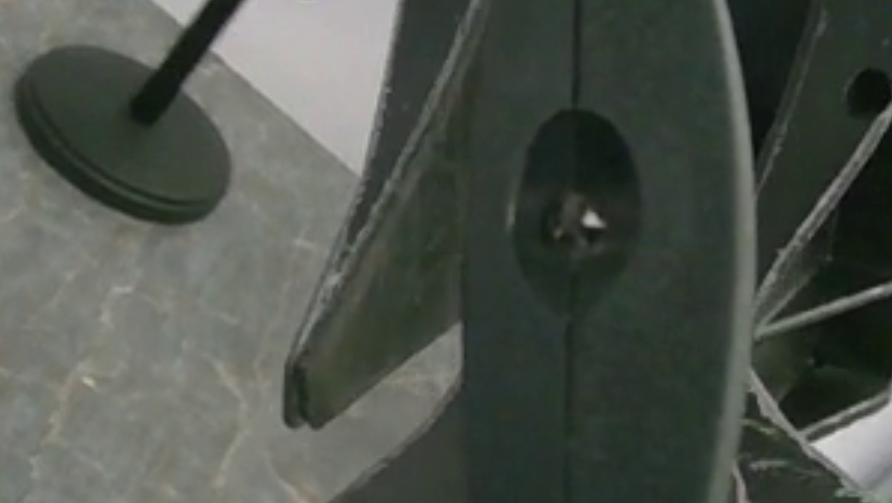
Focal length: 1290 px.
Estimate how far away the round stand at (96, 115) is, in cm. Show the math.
Physical size ≈ 11.3 cm
Endpoints: (30, 64), (215, 206)
Size in the image = sqrt((215 - 30)^2 + (206 - 64)^2) = 233 px
Distance from the camera = focal length * physical size / size in the image = 1290 * 11.3 / 233 = 62.6 cm
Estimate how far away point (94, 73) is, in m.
0.666
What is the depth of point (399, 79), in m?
0.240
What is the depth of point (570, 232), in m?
0.062
